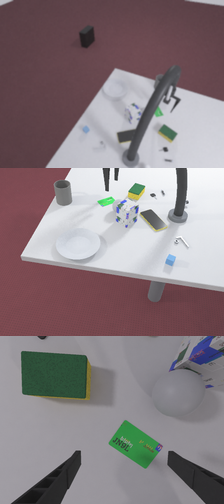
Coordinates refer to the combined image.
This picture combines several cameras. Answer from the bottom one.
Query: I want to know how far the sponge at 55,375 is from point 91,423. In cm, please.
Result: 9.1
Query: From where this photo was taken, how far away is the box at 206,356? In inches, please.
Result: 5.2
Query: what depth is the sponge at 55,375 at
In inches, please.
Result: 6.4
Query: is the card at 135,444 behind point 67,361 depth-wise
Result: Yes
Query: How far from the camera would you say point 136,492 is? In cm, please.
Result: 22.1
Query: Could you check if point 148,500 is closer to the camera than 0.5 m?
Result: Yes
